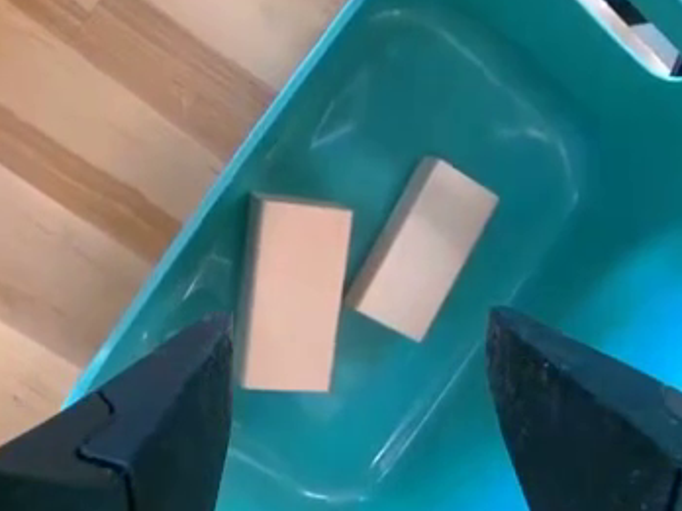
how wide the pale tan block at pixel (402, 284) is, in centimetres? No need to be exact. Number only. 3
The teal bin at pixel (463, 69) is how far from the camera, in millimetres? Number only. 234
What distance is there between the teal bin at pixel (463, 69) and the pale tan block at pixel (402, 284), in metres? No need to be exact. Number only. 0.08
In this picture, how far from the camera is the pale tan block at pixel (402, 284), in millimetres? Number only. 225
